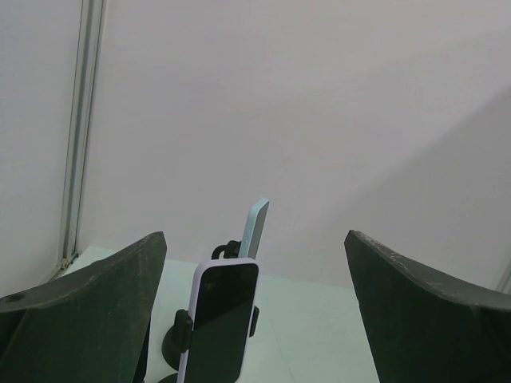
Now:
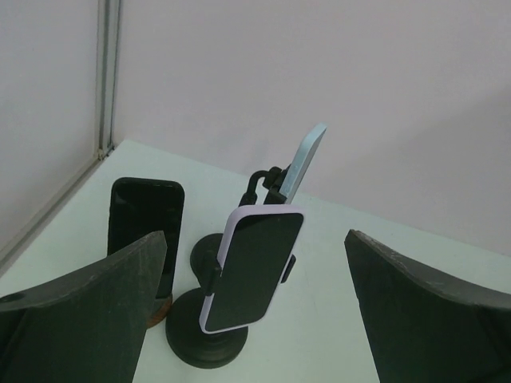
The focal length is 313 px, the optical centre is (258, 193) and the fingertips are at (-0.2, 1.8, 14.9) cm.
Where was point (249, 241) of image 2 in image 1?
[215, 292]
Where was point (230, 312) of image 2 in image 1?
[205, 369]
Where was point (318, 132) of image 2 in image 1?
[263, 203]
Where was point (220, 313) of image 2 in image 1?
[196, 372]
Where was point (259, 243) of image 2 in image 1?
[224, 294]
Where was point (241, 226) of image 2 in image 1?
[206, 277]
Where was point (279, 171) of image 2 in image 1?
[235, 243]
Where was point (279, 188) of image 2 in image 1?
[237, 255]
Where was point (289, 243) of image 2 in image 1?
[250, 292]
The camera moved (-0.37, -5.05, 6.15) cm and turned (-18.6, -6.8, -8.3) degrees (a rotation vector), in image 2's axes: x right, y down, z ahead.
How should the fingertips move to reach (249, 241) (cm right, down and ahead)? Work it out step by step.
In image 1: (215, 292)
Lens distortion: small
With the camera's turn undone = (215, 292) rotated by (18.6, 6.8, 8.3) degrees = (248, 183)
Shift in y = 183 - 241 = -58 px
Pixels from centre = 183 - 193 = -10 px
Depth = (focal length * move down - pixels from centre * move ahead) / shift = (313 * (-5.05) - (-10) * 6.15) / (-58) = (-1580.65 - (-61.5)) / (-58) = -1519.15 / (-58) = 26.2 cm
Right of the camera = (x - centre x) * depth / focal length = (249 - 258) * 26.2 / 313 = -0.8 cm
Down from the camera = (y - centre y) * depth / focal length = (241 - 193) * 26.2 / 313 = 4.0 cm
Offset = (right, down, depth) - fingertips = (-0.8, 4.0, 26.2) - (-0.2, 1.8, 14.9) = (-0.6, 2.2, 11.3) cm
Would closing now pinch that exact spot? no
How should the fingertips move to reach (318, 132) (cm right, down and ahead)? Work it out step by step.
In image 1: (263, 203)
Lens distortion: small
With the camera's turn undone = (263, 203) rotated by (18.6, 6.8, 8.3) degrees = (308, 102)
Shift in y = 102 - 132 = -30 px
Pixels from centre = 102 - 193 = -91 px
Depth = (focal length * move down - pixels from centre * move ahead) / shift = (313 * (-5.05) - (-91) * 6.15) / (-30) = (-1580.65 - (-559.65)) / (-30) = -1021 / (-30) = 34.0 cm
Right of the camera: about 6.6 cm
Down from the camera: about -6.8 cm
Offset = (right, down, depth) - fingertips = (6.6, -6.8, 34.0) - (-0.2, 1.8, 14.9) = (6.8, -8.6, 19.1) cm
Would closing now pinch that exact spot? no
